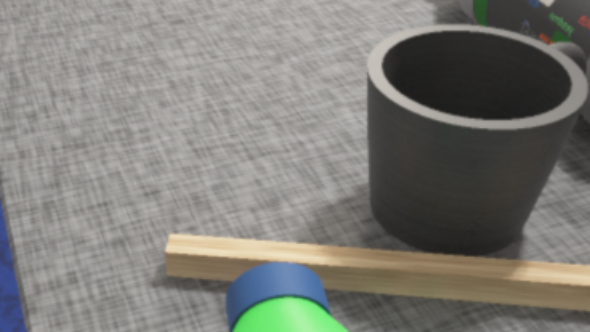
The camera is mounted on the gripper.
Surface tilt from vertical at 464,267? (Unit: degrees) 89
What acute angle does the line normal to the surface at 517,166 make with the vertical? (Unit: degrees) 84
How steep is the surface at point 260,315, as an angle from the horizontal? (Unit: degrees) 35
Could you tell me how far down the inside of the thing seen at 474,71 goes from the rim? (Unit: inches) 2.0
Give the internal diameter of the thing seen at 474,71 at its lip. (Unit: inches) 2.5
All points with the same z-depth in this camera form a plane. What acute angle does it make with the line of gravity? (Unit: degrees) 36
